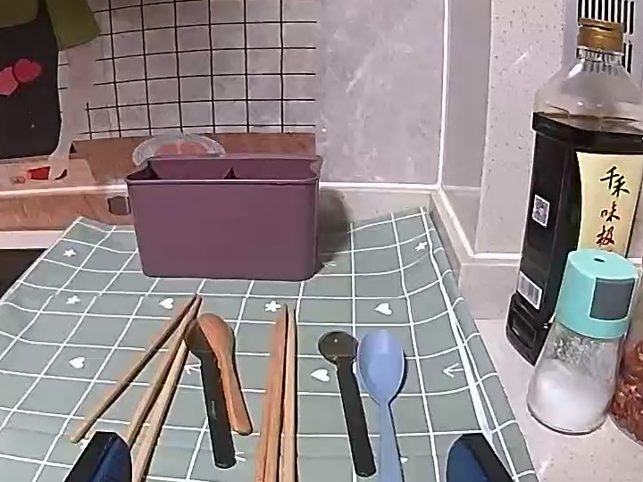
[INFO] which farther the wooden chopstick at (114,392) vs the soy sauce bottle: The wooden chopstick.
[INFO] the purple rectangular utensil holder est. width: 18cm.
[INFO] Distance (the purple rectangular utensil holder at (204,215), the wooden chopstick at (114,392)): 21cm.
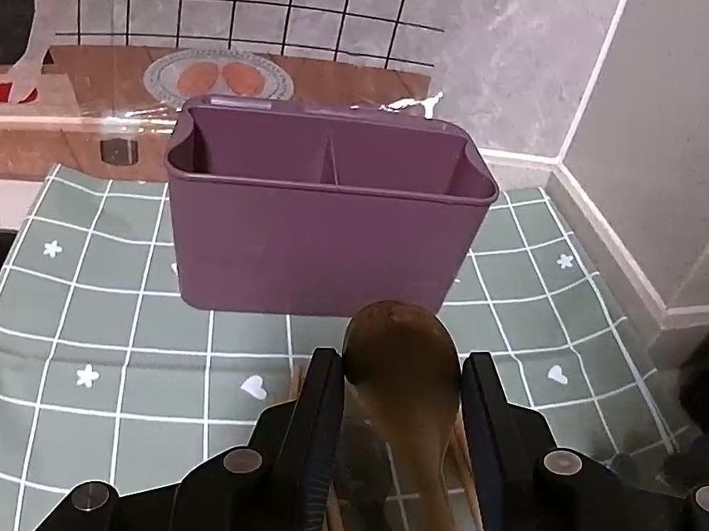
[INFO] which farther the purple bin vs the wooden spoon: The purple bin.
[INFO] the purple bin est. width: 18cm.
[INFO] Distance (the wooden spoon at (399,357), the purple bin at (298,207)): 16cm.
